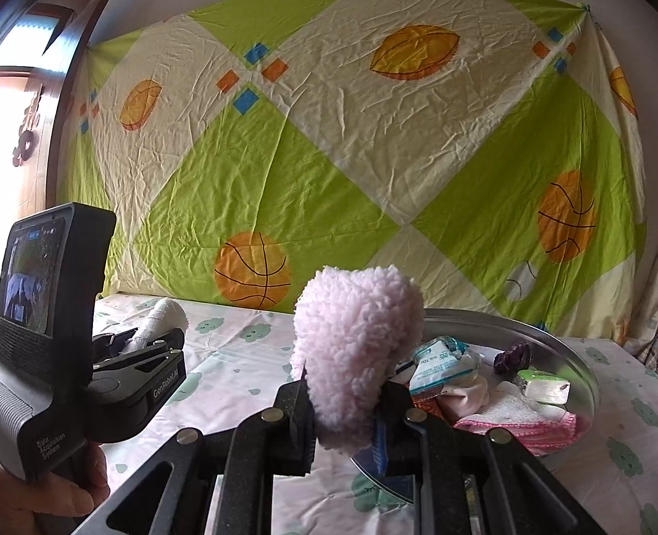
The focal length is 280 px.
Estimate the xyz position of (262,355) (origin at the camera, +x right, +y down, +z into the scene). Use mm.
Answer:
(-92, 118, 360)

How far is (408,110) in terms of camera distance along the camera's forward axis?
0.358m

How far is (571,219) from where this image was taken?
0.337 meters

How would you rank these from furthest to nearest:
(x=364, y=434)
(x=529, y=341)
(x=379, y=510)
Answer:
1. (x=529, y=341)
2. (x=379, y=510)
3. (x=364, y=434)

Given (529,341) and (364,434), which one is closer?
(364,434)

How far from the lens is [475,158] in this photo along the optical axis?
35.4 cm

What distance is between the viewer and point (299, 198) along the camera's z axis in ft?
1.369

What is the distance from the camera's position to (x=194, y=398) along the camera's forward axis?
0.834 feet

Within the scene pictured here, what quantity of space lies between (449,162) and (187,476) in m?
0.429

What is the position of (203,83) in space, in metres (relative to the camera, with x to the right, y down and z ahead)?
(-0.238, -0.350, 0.406)

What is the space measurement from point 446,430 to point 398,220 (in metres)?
0.366

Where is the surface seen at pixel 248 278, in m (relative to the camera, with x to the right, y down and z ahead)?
(-0.141, 0.019, 0.475)

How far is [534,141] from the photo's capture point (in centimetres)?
33.4

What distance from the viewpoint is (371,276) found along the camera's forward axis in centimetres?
9.8

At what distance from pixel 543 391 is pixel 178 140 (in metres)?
0.655

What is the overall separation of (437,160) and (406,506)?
1.352 ft

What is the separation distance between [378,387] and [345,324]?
25mm

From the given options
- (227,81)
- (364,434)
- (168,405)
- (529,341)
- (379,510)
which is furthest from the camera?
(227,81)

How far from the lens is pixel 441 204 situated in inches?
15.33

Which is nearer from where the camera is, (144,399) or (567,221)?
(144,399)

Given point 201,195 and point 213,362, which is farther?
point 201,195

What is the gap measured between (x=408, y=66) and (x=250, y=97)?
258mm

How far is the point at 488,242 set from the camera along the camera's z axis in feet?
1.307
